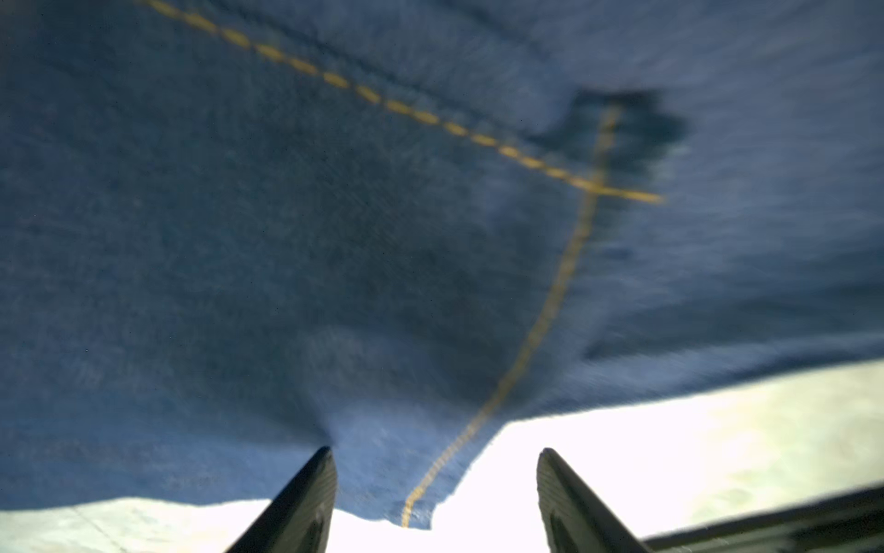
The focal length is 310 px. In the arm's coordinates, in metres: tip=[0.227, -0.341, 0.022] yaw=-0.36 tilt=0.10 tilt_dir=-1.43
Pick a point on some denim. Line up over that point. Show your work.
Denim: pixel (281, 266)
Spot straight below the gripper: (430, 426)
Gap right in the picture ~ -0.035 m
Gap up in the picture ~ 0.057 m
Picture right, in the arm's axes = (cos(yaw), sin(yaw)) = (cos(-0.36), sin(-0.36)) = (0.936, -0.352)
Picture up, in the arm's axes = (-sin(yaw), cos(yaw)) = (0.352, 0.936)
Move = gap right * picture right + gap up * picture up = -0.035 * (0.936, -0.352) + 0.057 * (0.352, 0.936) = (-0.013, 0.066) m
Target = tip + move = (0.227, -0.341) + (-0.013, 0.066) = (0.214, -0.275) m
Length of the move = sqrt((-0.013)**2 + 0.066**2) = 0.067 m
Lined up to begin with (within 0.02 m)? 0.067 >= 0.02, so no
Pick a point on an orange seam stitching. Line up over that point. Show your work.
Orange seam stitching: pixel (194, 20)
Spot straight below the gripper: (430, 426)
Gap right in the picture ~ -0.038 m
Gap up in the picture ~ 0.100 m
Picture right, in the arm's axes = (cos(yaw), sin(yaw)) = (cos(-0.36), sin(-0.36)) = (0.936, -0.352)
Picture up, in the arm's axes = (-sin(yaw), cos(yaw)) = (0.352, 0.936)
Move = gap right * picture right + gap up * picture up = -0.038 * (0.936, -0.352) + 0.100 * (0.352, 0.936) = (0.000, 0.107) m
Target = tip + move = (0.227, -0.341) + (0.000, 0.107) = (0.227, -0.234) m
Length of the move = sqrt(0.000**2 + 0.107**2) = 0.107 m
Lined up to begin with (within 0.02 m)? 0.107 >= 0.02, so no
